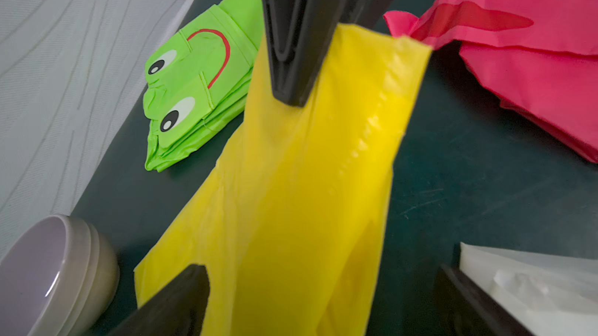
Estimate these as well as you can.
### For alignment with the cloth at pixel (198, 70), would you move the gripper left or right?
Left.

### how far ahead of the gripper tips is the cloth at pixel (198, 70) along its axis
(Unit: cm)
26.2 centimetres.

